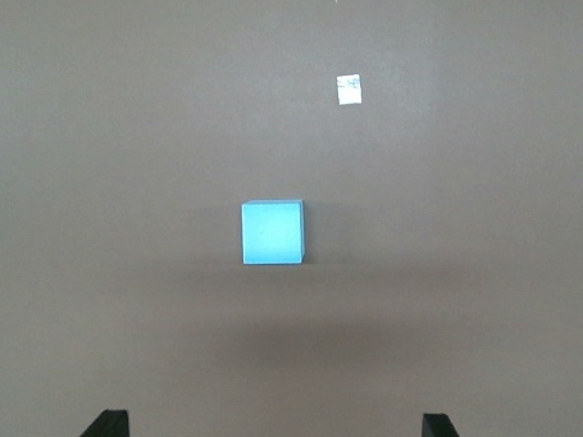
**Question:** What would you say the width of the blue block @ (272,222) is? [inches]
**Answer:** 2.4 in.

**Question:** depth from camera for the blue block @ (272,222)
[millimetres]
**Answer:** 494 mm.

